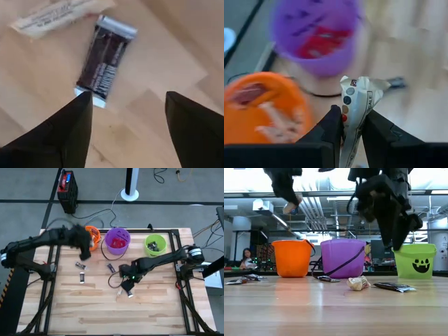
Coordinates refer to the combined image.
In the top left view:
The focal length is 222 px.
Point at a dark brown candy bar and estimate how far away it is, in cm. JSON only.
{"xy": [104, 64], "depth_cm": 17.9}
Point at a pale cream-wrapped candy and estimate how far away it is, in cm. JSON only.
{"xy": [60, 9], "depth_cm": 16.3}
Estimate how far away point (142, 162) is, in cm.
21.9
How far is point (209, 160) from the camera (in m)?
0.070
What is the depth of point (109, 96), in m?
0.199
